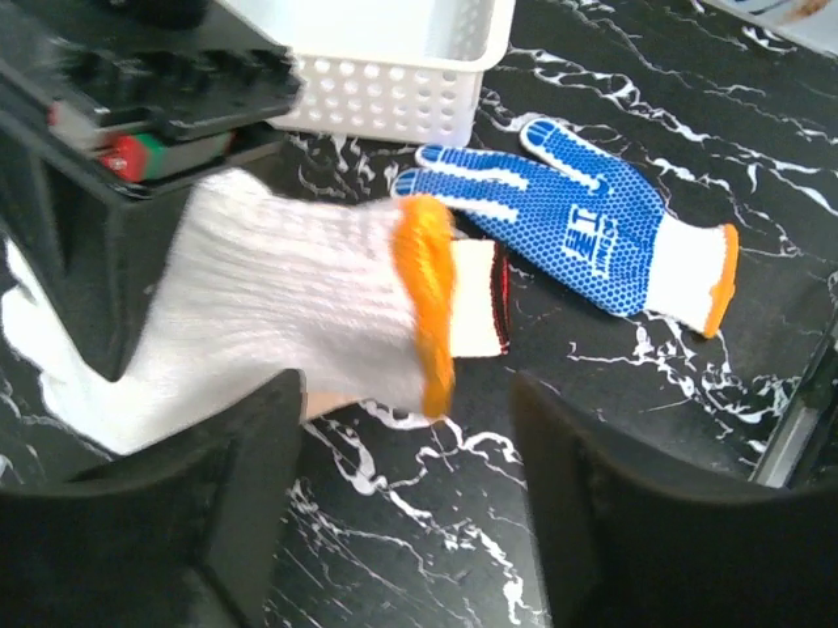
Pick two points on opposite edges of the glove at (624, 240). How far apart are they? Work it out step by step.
Physical span: about 19.7 cm
Endpoints: (456, 149), (730, 298)
Span in pixels = sqrt((730 - 456)^2 + (298 - 149)^2) = 312 px
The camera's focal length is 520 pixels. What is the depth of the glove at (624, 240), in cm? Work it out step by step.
Depth = focal length * physical span / span in pixels = 520 * 19.7 / 312 = 32.8 cm
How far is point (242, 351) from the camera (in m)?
0.153
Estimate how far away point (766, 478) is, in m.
0.287
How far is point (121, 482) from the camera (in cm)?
6.9
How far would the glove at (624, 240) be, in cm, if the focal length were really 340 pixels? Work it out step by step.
Depth = focal length * physical span / span in pixels = 340 * 19.7 / 312 = 21.5 cm
